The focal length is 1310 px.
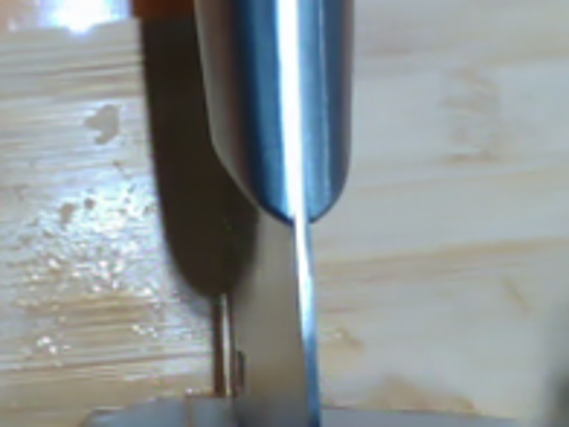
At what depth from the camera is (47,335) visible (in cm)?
26.7

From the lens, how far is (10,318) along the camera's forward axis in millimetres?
266

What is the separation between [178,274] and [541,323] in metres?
0.075

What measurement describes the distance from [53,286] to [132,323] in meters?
0.018

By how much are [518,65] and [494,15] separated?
0.45 inches

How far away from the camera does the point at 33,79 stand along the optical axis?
0.270 metres

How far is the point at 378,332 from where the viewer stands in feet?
0.915

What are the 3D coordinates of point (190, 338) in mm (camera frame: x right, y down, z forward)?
(-19, 26, 273)

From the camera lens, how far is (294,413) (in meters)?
0.177

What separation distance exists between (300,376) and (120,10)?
13.5cm

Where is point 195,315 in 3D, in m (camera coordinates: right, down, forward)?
(-0.018, 0.021, 0.273)

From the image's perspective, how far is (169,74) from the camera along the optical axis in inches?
10.82

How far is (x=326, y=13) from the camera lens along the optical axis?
0.586ft

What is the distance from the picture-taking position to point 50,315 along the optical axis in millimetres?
268

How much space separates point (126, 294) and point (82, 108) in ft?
0.131

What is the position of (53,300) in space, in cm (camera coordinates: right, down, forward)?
(-4.7, 1.8, 26.8)

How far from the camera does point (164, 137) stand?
0.274 meters

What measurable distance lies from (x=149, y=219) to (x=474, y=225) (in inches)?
2.64
